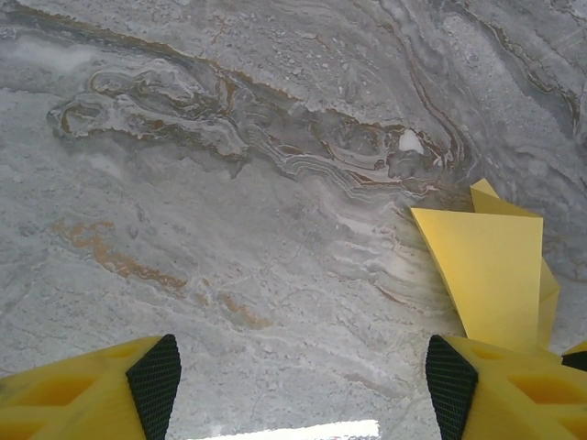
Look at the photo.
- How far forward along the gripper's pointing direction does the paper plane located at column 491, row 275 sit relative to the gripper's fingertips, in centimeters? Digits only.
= 12.9
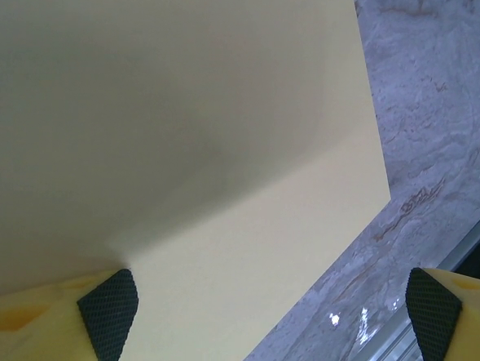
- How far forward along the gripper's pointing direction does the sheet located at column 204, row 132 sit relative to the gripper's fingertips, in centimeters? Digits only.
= 2.1
